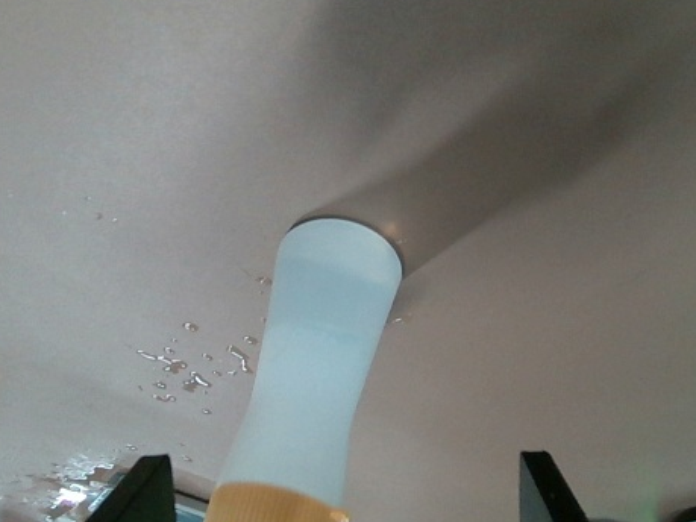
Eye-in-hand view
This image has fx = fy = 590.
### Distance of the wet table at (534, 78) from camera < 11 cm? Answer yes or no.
No.

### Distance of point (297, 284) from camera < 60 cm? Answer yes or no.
Yes.

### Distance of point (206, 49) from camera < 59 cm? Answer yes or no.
Yes.

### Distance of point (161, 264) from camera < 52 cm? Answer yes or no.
Yes.

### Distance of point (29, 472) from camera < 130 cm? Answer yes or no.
Yes.

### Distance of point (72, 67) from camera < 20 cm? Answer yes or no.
No.

